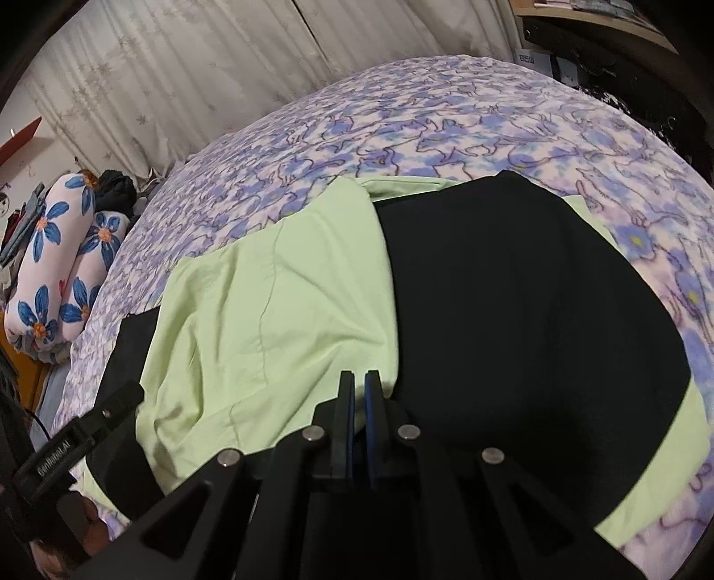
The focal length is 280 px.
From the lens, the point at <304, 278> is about 198 mm away.
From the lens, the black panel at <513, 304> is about 138 mm away.
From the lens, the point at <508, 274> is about 149 mm away.
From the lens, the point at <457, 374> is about 131 mm away.
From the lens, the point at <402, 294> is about 167 mm away.
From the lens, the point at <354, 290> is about 172 mm away.
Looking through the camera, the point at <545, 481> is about 86 mm away.
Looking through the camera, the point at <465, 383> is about 127 mm away.
